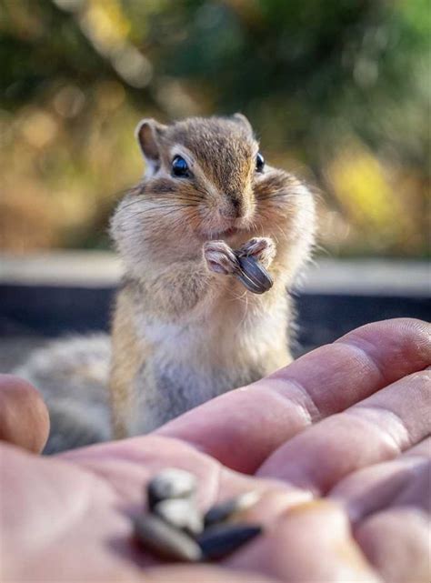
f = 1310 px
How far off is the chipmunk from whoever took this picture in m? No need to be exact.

~0.36 m.

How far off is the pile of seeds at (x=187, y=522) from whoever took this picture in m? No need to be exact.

~0.26 m.

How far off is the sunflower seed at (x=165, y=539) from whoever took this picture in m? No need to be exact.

~0.26 m.

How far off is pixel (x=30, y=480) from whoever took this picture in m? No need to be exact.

~0.27 m.

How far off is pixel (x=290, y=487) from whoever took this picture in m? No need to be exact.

~0.28 m.

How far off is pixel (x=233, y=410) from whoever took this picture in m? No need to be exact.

~0.30 m.

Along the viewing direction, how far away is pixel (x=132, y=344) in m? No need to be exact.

~0.38 m.

